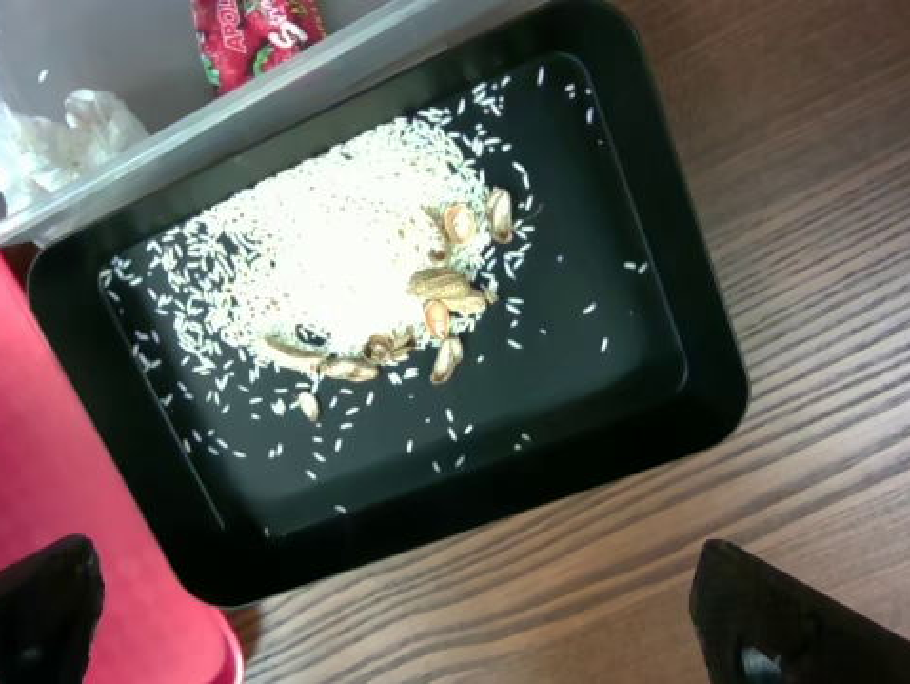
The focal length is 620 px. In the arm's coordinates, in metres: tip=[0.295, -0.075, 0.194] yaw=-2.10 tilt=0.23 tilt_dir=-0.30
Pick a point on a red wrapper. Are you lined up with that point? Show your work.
Red wrapper: pixel (256, 31)
Spot straight below the gripper: (421, 328)
Offset right in the image ≈ -0.070 m
Offset up in the image ≈ 0.128 m
Image right, in the arm's axes = (cos(yaw), sin(yaw)) = (cos(-2.10), sin(-2.10)) = (-0.505, -0.863)
Image up, in the arm's axes = (-sin(yaw), cos(yaw)) = (0.863, -0.505)
Move = offset right × image right + offset up × image up = -0.070 × (-0.505, -0.863) + 0.128 × (0.863, -0.505) = (0.146, -0.004) m
Goal = tip + move = (0.295, -0.075) + (0.146, -0.004) = (0.441, -0.079) m
Distance to move = √(0.146² + (-0.004)²) = 0.146 m
Lined up (within 0.02 m)? 0.146 ≥ 0.02, so no
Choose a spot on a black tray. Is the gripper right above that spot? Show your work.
Black tray: pixel (623, 408)
Spot straight below the gripper: (421, 328)
Offset right in the image ≈ 0.096 m
Offset up in the image ≈ -0.038 m
Image right, in the arm's axes = (cos(yaw), sin(yaw)) = (cos(-2.10), sin(-2.10)) = (-0.505, -0.863)
Image up, in the arm's axes = (-sin(yaw), cos(yaw)) = (0.863, -0.505)
Move = offset right × image right + offset up × image up = 0.096 × (-0.505, -0.863) + (-0.038) × (0.863, -0.505) = (-0.081, -0.064) m
Goal = tip + move = (0.295, -0.075) + (-0.081, -0.064) = (0.214, -0.139) m
Distance to move = √((-0.081)² + (-0.064)²) = 0.103 m
Lined up (within 0.02 m)? 0.103 ≥ 0.02, so no
